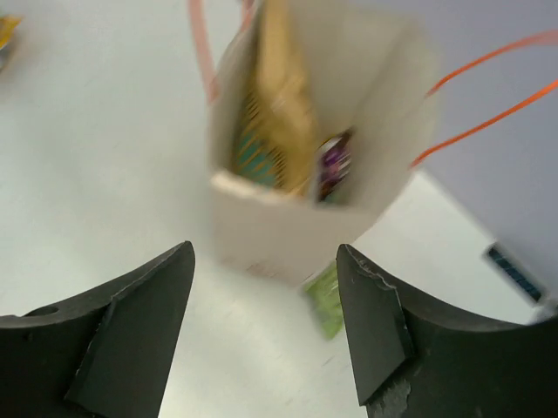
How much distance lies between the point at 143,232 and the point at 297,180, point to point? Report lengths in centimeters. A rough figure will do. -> 26 centimeters
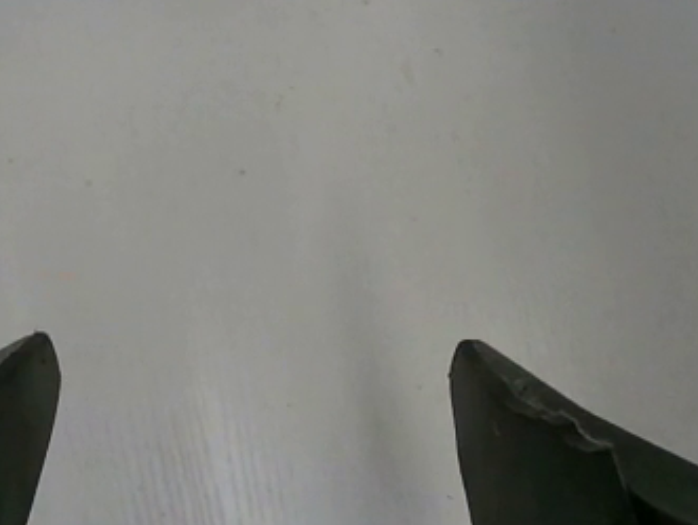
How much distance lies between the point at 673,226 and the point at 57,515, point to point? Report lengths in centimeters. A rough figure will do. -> 26 centimeters
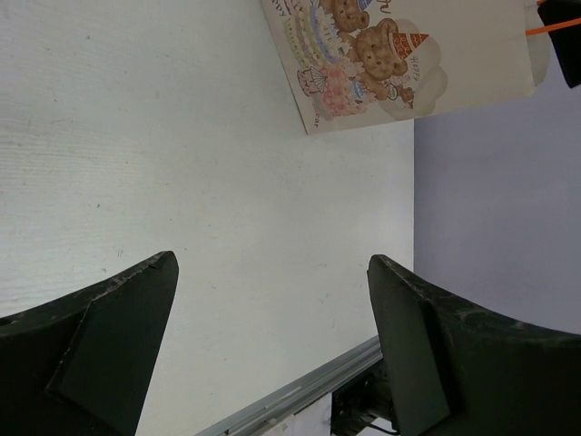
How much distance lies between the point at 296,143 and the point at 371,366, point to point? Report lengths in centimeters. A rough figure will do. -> 43 centimeters
